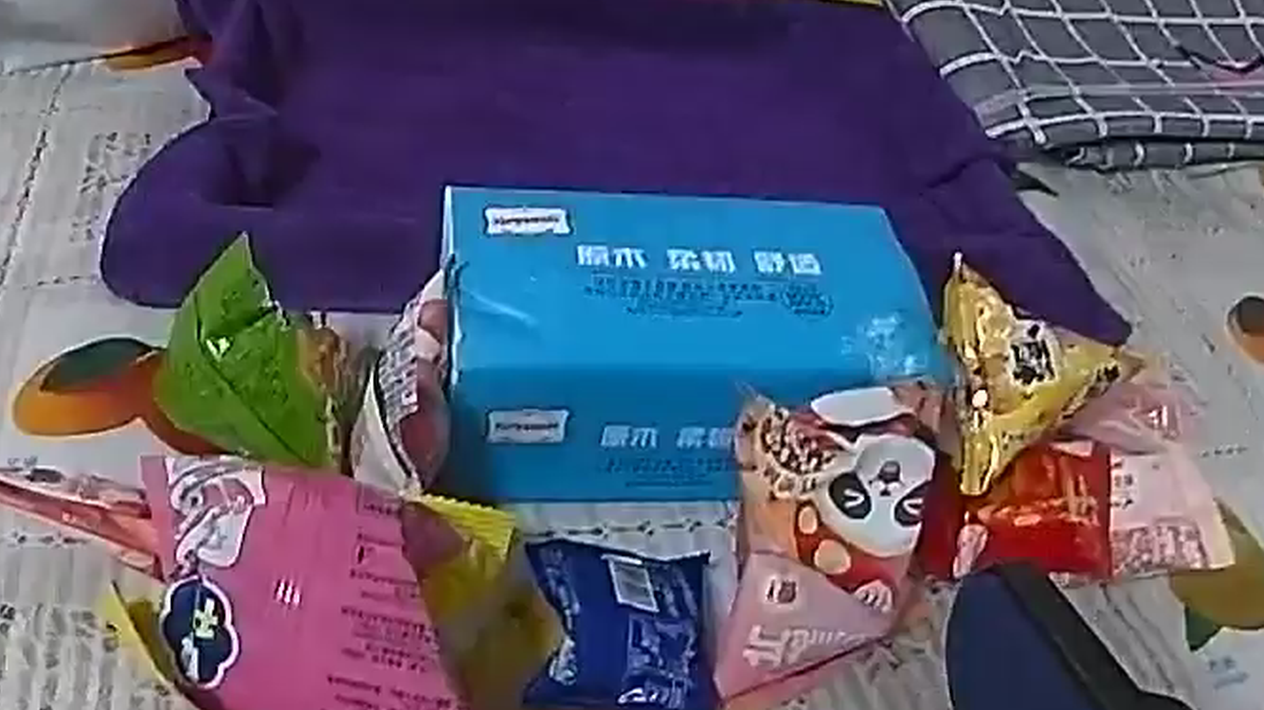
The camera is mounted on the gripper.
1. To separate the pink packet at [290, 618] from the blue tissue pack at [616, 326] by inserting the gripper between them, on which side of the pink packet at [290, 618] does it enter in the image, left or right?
right
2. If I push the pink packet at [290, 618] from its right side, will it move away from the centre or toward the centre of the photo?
away from the centre
